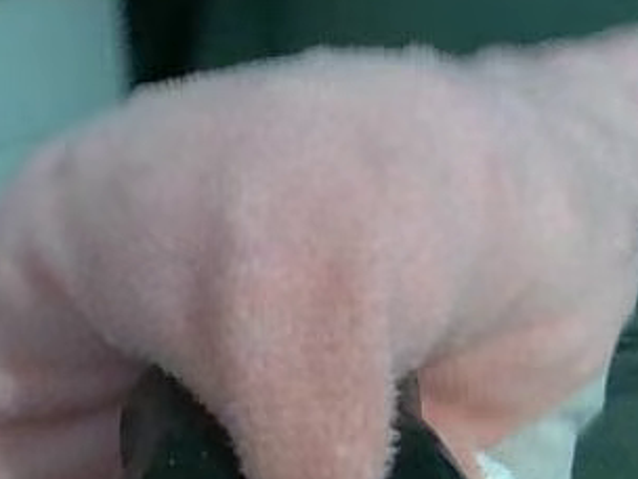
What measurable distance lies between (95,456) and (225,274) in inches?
1.73

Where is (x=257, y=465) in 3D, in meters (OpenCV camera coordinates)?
(-0.005, 0.018, 0.065)

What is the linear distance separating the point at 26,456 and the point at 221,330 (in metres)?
0.051

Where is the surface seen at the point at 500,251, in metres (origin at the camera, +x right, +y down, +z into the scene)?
(0.020, 0.002, 0.099)

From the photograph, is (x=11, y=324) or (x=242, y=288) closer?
(x=242, y=288)

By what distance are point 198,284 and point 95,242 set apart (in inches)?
0.79

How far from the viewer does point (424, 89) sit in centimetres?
10.1

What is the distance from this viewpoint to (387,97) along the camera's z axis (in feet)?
0.313

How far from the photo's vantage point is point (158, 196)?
0.084 meters

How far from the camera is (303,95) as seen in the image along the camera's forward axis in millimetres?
92

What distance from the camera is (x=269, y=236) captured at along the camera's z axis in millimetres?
75

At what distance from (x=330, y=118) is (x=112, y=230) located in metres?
0.025

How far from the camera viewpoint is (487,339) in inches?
4.30

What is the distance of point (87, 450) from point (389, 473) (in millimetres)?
52

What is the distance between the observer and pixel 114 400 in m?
0.102

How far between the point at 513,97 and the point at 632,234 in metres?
0.032

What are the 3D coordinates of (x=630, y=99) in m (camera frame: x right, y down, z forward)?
(0.054, -0.024, 0.162)

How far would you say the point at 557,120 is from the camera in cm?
12.8

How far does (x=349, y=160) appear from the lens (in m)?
0.084

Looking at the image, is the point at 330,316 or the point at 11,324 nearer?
the point at 330,316
